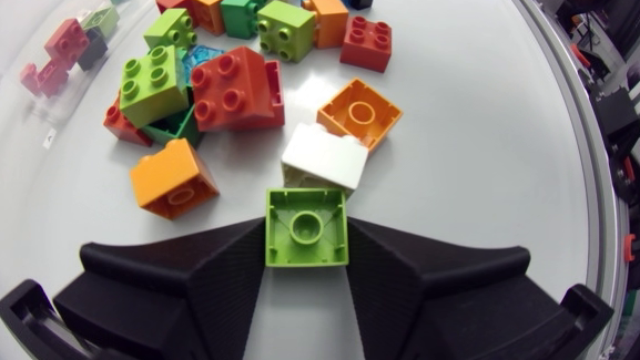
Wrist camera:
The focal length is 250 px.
**Question:** Checking: how far is the lime green brick at pixel (307,227) from the white brick at pixel (324,157) (m)? Return JSON.
**Answer:** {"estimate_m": 0.032}

**Question:** What distance is there between the surface at (447,158) and the surface at (241,91) (m)? Return JSON.
**Answer:** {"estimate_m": 0.121}

**Question:** What's the range from the camera to the white brick at pixel (324,157) (m)? Return JSON.
**Answer:** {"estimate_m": 0.098}

**Question:** What is the depth value of the lime green brick at pixel (307,227) (m)? Return JSON.
**Answer:** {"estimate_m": 0.109}

**Question:** Tell me the distance between the camera and the surface at (241,91). Measure in m. Return JSON.
**Answer:** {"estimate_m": 0.093}

**Question:** Looking at this photo, what's the depth of the surface at (196,60) (m)? Return JSON.
**Answer:** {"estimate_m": 0.124}

**Question:** Find the distance between the surface at (296,136) and the camera. Measure in m. Return JSON.
**Answer:** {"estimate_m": 0.100}

